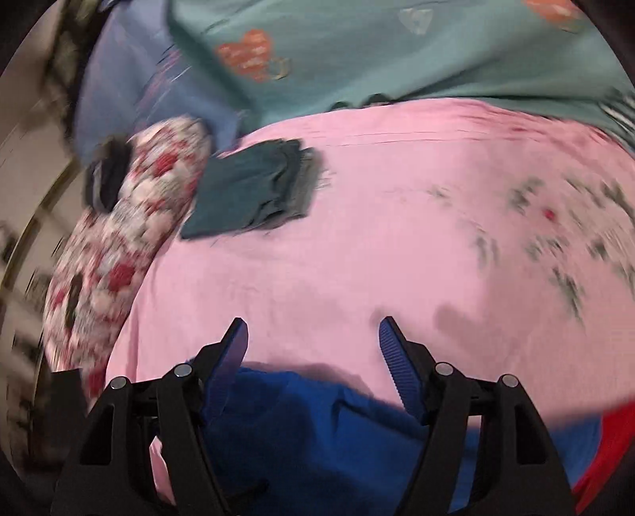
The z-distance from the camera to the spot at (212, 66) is 39 centimetres.
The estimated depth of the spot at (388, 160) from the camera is 26 centimetres.
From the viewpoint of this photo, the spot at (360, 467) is 11 centimetres away.
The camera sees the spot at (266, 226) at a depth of 31 centimetres.
